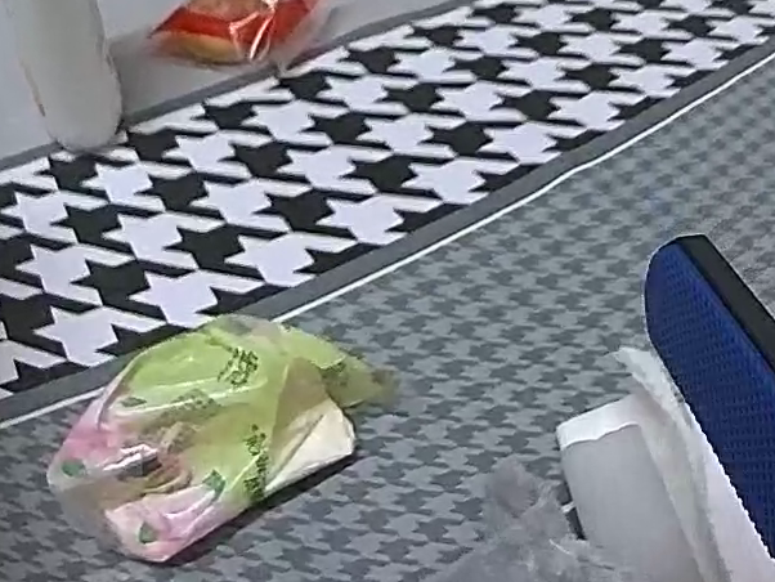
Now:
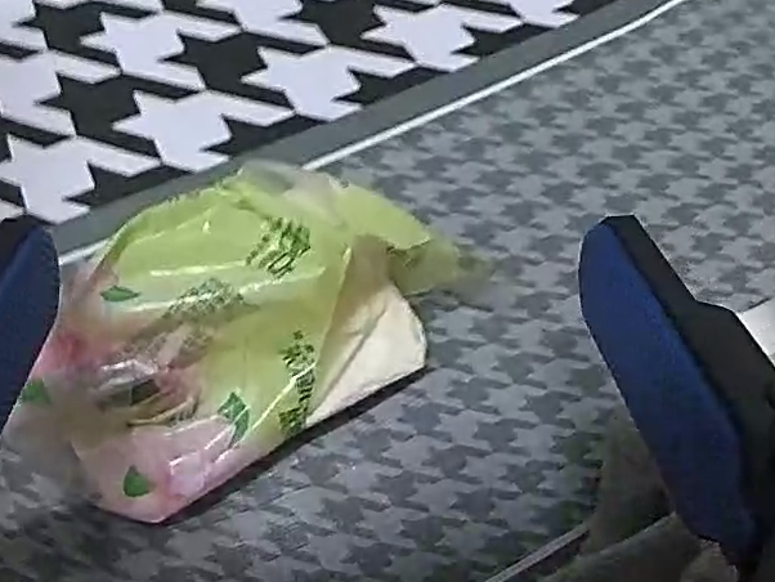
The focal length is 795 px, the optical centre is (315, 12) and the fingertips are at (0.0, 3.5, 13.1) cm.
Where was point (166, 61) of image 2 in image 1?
[168, 248]
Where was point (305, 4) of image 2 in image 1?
[274, 201]
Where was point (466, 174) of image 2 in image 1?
[393, 320]
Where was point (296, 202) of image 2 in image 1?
[252, 339]
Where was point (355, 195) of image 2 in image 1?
[298, 334]
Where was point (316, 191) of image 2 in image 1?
[267, 331]
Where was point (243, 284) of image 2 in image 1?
[215, 393]
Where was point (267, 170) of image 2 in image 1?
[236, 320]
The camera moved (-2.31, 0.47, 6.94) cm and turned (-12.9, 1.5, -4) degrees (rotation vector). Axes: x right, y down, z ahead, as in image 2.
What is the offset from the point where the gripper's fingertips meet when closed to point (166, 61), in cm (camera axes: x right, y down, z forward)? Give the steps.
Match in image 1: (168, 248)
Lens distortion: too large to triangulate
Depth by eye ~ 21.4 cm
Right of the camera = (x - centre x) * depth / focal length = (166 - 315) * 21.4 / 795 = -4.0 cm
Down from the camera = (y - centre y) * depth / focal length = (61 - 12) * 21.4 / 795 = 1.3 cm
Offset = (right, down, depth) - fingertips = (-4.0, 1.3, 21.4) - (0.0, 3.5, 13.1) = (-4.0, -2.2, 8.3) cm
Would closing now pinch that exact spot? no
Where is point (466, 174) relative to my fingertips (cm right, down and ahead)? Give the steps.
Match in image 1: (393, 320)
Lens distortion: large, but it mostly cancels out here
Without the rotation = (393, 320) rotated by (12.9, -1.5, 4) degrees = (354, 131)
Parallax in x = 354 - 466 = -112 px
Pixels from centre = 354 - 315 = 39 px
Depth = (focal length * move right - pixels from centre * move ahead) / parallax = (795 * (-2.31) - 39 * 6.94) / (-112) = (-1836.45 - 270.66) / (-112) = -2107.11 / (-112) = 18.8 cm
Right of the camera = (x - centre x) * depth / focal length = (466 - 315) * 18.8 / 795 = 3.6 cm
Down from the camera = (y - centre y) * depth / focal length = (174 - 12) * 18.8 / 795 = 3.8 cm
Offset = (right, down, depth) - fingertips = (3.6, 3.8, 18.8) - (0.0, 3.5, 13.1) = (3.6, 0.3, 5.7) cm
Would closing now pinch that exact spot? no
